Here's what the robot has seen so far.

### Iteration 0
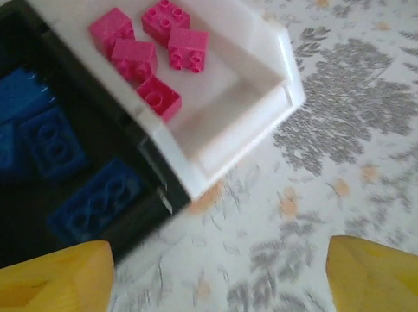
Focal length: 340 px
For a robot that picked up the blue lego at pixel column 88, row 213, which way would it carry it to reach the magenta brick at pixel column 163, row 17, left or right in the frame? right
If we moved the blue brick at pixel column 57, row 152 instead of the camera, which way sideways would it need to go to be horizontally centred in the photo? right
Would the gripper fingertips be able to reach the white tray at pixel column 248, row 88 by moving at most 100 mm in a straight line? no

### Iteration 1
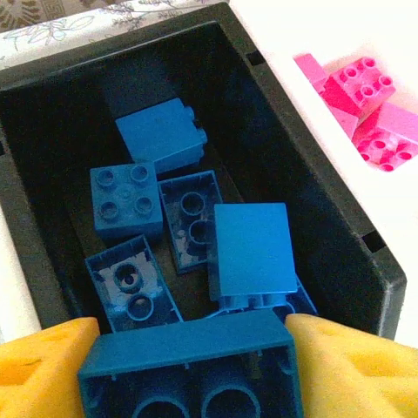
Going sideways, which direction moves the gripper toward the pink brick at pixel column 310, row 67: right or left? right
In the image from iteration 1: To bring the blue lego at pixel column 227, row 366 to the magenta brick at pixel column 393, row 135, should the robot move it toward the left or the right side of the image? right
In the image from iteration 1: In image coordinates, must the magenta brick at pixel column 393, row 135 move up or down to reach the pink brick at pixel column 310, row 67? up
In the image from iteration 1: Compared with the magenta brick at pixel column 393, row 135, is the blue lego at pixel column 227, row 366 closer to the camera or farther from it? closer
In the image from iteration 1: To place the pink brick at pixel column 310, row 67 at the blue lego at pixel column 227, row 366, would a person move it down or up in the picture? down
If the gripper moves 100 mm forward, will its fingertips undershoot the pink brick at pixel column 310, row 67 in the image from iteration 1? yes
